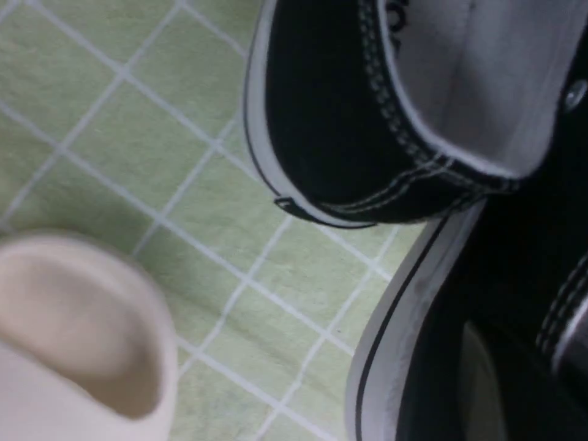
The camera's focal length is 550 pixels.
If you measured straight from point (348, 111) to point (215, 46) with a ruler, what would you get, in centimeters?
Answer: 13.9 centimeters
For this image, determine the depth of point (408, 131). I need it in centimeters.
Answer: 11.5 centimeters
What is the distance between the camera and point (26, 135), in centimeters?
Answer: 21.9 centimeters
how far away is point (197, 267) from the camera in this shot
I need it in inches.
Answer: 9.6 inches
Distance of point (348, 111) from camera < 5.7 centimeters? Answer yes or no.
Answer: no
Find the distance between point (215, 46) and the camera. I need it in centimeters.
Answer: 24.6 centimeters
